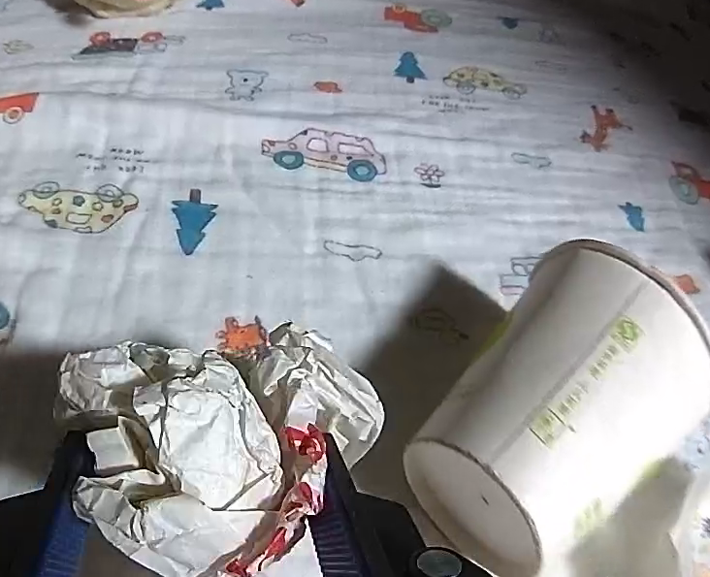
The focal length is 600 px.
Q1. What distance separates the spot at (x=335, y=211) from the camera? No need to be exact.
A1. 24 cm.

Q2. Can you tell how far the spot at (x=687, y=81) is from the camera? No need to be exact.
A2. 39 cm.

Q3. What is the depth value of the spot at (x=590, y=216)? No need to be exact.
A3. 27 cm.

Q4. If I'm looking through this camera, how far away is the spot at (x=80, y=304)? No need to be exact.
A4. 19 cm.

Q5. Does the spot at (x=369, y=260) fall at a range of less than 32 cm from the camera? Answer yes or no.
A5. Yes.

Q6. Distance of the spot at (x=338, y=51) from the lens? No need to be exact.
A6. 32 cm.

